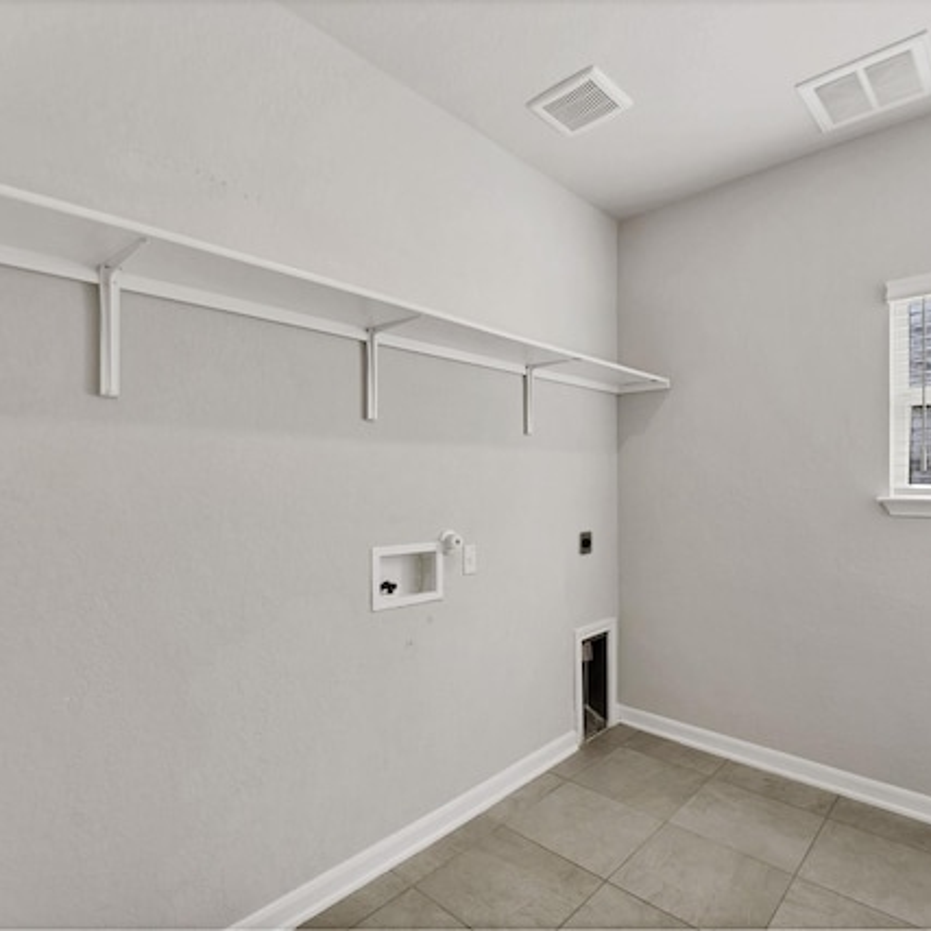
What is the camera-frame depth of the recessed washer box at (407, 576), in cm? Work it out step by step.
Opposite edges: (371, 576), (443, 576)
Real size across the view ~ 27.8 cm
Apparent size = 443 - 371 = 72 px
Focal length ~ 590 px
Distance from the camera = focal length * real size / apparent size = 590 * 27.8 / 72 = 227.8 cm
